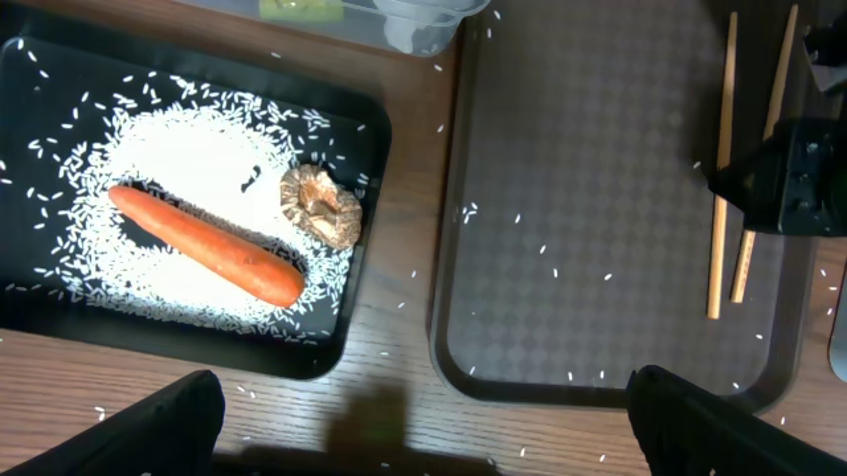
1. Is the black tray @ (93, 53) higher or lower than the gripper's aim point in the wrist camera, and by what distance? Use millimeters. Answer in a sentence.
Measured in the wrist cam image, the black tray @ (93, 53)'s vertical distance from the end effector's aim line is 58 mm up.
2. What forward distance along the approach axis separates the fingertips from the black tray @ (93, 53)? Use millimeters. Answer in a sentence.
Only counting the approach direction, the black tray @ (93, 53) is forward of the fingertip plane by 235 mm.
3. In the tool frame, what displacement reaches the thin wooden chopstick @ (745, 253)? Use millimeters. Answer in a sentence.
In the end effector's own frame, reaching the thin wooden chopstick @ (745, 253) takes a move of 257 mm to the right, 89 mm down and 233 mm forward.
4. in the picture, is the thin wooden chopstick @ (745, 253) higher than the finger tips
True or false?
True.
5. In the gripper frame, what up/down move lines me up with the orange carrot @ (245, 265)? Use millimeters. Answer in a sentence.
For the arm to point straight at the orange carrot @ (245, 265), its up/down shift in the gripper's own frame is 64 mm down.
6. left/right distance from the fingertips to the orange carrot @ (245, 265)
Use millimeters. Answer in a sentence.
Centering the tool tip on the orange carrot calls for a sideways translation of 116 mm to the left.
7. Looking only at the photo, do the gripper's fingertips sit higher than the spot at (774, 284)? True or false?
False.
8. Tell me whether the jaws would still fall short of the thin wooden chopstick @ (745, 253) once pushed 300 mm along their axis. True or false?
false
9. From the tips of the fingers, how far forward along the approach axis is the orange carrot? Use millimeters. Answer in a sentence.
The approach depth from the fingertips to the orange carrot is about 169 mm.
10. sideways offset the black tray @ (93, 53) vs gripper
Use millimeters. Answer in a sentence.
The sideways correction needed to align the end effector with the black tray @ (93, 53) is 221 mm to the left.
